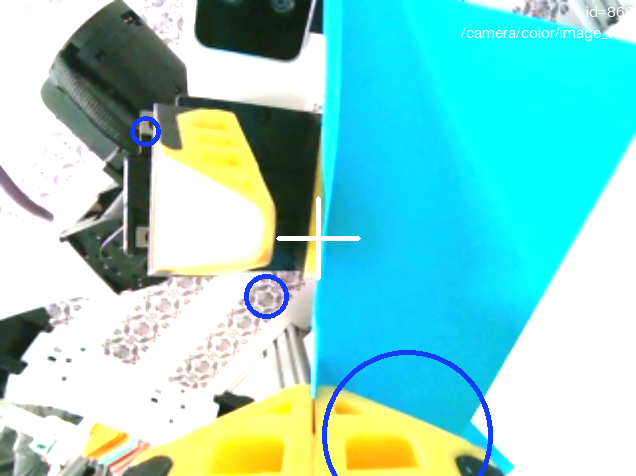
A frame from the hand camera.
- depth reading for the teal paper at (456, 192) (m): 0.10
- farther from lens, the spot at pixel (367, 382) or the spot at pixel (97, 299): spot at pixel (97, 299)
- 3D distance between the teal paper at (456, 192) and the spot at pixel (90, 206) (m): 0.27
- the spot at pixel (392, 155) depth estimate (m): 0.10
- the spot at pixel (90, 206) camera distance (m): 0.30
